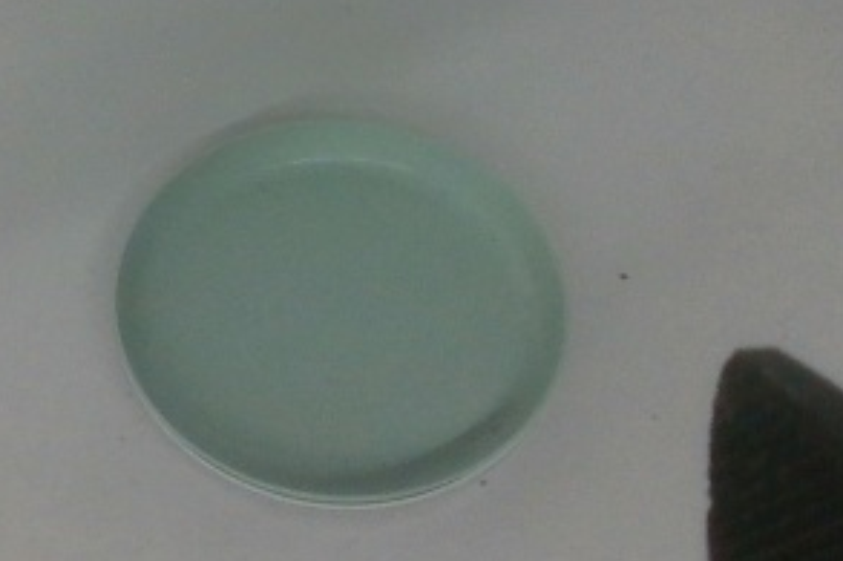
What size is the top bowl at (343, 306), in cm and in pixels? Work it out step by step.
Real size ≈ 18.9 cm
Edge pixels: (144, 212), (536, 408)
Size in the image = √((536 - 144)² + (408 - 212)²) = 438 px
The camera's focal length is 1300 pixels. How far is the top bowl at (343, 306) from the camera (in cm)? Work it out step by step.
Depth = focal length · real size / size in the image = 1300 · 18.9 / 438 = 56.1 cm
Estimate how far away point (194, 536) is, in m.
0.495
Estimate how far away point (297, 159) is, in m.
0.611
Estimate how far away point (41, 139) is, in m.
0.621
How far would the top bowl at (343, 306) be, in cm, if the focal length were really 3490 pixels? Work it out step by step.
Depth = focal length · real size / size in the image = 3490 · 18.9 / 438 = 150.6 cm
